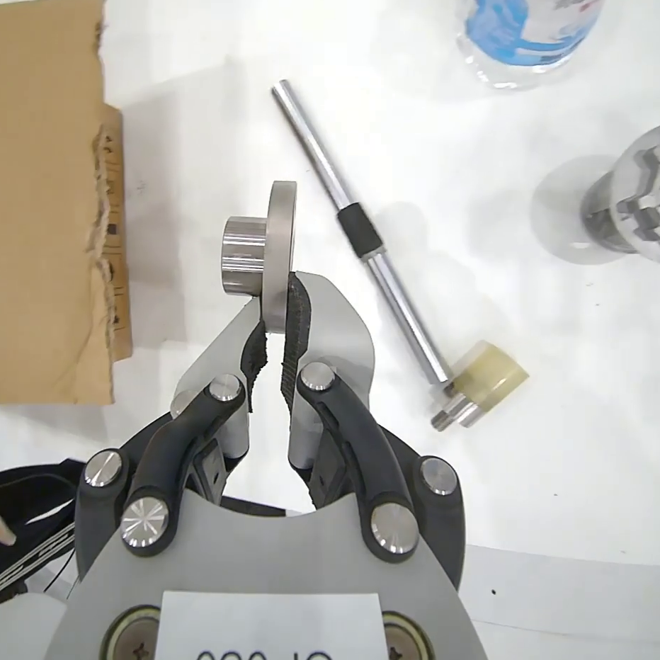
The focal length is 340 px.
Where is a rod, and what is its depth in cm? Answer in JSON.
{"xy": [344, 213], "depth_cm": 22.2}
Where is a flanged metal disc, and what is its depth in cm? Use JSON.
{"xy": [279, 239], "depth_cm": 11.7}
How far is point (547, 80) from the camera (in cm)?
18.0
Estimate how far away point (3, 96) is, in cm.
17.5
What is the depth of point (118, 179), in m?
0.319
